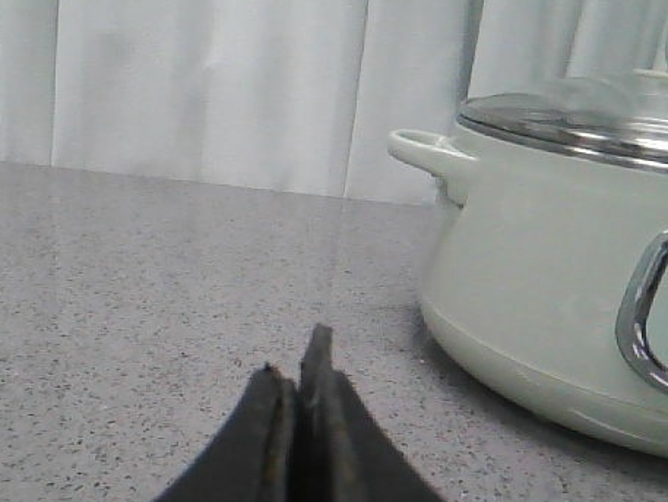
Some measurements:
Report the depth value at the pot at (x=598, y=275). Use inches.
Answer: About 11.8 in.
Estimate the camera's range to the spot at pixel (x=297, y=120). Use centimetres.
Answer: About 76.6 cm.
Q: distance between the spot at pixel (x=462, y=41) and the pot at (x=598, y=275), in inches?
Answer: About 19.8 in.
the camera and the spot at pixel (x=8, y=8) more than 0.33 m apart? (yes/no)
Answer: Yes.
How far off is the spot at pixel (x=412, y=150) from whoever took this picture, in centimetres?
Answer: About 35.8 cm.
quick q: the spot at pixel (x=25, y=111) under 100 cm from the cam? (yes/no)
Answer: Yes.
